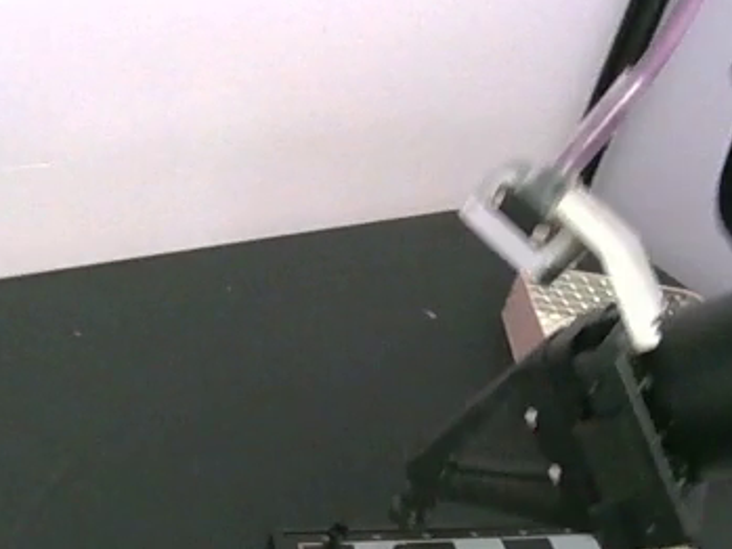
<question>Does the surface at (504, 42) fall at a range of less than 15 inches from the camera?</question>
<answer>nope</answer>
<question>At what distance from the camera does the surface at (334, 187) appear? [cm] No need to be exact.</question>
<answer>approximately 85 centimetres</answer>
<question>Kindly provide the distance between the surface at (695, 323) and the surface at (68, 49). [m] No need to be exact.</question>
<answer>approximately 0.51 metres</answer>
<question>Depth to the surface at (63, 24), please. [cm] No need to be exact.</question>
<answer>approximately 60 centimetres</answer>
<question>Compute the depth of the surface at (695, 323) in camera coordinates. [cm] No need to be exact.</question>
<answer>approximately 26 centimetres</answer>
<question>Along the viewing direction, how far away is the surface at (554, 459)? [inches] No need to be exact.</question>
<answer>approximately 11 inches</answer>
